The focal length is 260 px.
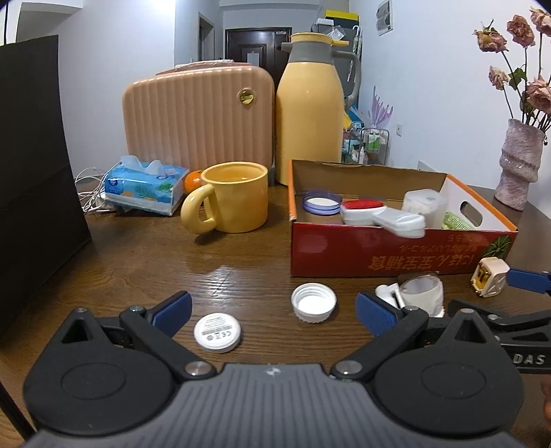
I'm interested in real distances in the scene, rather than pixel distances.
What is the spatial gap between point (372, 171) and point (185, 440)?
472 millimetres

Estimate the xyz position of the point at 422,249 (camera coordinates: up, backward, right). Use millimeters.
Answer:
(-22, -253, 165)

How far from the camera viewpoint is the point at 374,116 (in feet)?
7.066

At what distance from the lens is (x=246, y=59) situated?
3839 millimetres

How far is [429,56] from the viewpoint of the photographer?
1079mm

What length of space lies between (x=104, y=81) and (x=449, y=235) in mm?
3271

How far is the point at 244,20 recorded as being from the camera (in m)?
3.399

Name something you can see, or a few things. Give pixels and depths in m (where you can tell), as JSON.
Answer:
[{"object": "purple-rimmed lid", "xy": [322, 202], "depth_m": 0.426}, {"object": "orange ball", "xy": [192, 179], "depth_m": 0.422}, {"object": "pink vase", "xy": [519, 161]}, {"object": "ribbed peach case", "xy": [198, 114], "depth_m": 0.425}, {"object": "flat white disc lid", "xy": [216, 332], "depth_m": 0.205}, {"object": "wooden table", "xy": [137, 261], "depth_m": 0.300}]

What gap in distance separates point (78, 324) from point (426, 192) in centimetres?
36.0

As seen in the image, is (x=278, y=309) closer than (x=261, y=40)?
Yes

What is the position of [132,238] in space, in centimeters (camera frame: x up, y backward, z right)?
(-1.3, -34.7, -21.4)

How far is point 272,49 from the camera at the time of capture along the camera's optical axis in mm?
3736

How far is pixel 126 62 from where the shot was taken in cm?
200.0

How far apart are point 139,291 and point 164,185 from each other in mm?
186

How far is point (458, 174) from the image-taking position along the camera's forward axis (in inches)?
40.37

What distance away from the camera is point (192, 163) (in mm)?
474

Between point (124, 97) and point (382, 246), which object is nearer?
point (382, 246)

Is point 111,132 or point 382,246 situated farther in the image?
point 111,132
